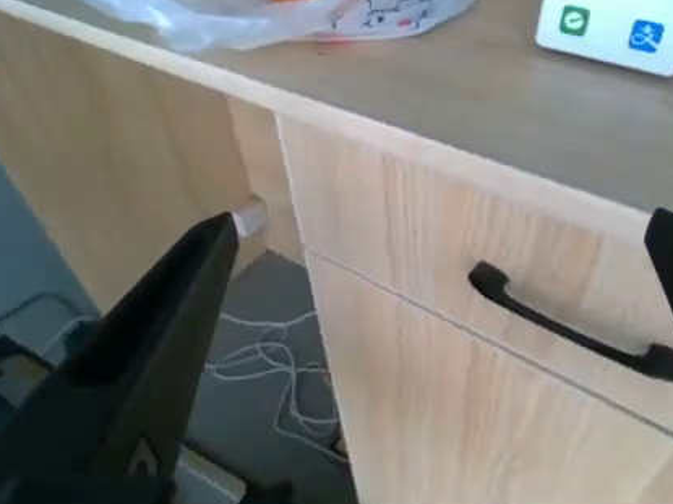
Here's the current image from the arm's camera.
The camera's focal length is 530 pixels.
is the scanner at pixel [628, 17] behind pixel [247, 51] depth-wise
Nope

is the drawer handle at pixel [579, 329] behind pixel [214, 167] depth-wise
Nope

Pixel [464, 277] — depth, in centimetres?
27 centimetres.

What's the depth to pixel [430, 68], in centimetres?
Somewhere near 27 centimetres.

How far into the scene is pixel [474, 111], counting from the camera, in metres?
It's about 0.24 metres away.

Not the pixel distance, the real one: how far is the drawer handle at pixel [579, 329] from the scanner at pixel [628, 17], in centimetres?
Roughly 16 centimetres.

